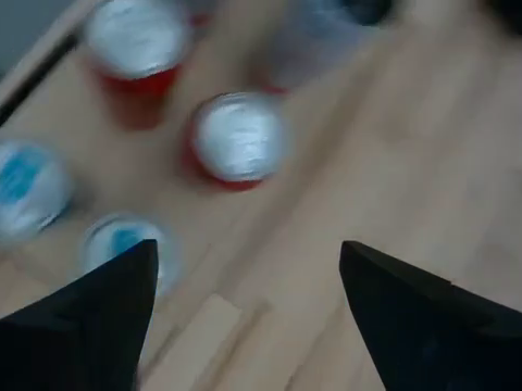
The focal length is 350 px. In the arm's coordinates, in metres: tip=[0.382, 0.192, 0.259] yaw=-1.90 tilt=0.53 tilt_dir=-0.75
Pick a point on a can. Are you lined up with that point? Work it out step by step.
Can: at (137, 32)
Where the gripper would land: (182, 250)
Gap right in the image: about -0.041 m
Gap up in the image: about 0.124 m
Image right, in the arm's axes = (cos(yaw), sin(yaw)) = (cos(-1.90), sin(-1.90)) = (-0.323, -0.946)
Image up, in the arm's axes = (-sin(yaw), cos(yaw)) = (0.946, -0.323)
Move = gap right * image right + gap up * image up = -0.041 * (-0.323, -0.946) + 0.124 * (0.946, -0.323) = (0.131, -0.001) m
New position = tip + move = (0.382, 0.192) + (0.131, -0.001) = (0.513, 0.191) m
Length of the move = sqrt(0.131^2 + (-0.001)^2) = 0.131 m
Lined up (within 0.02 m)? 0.131 >= 0.02, so no
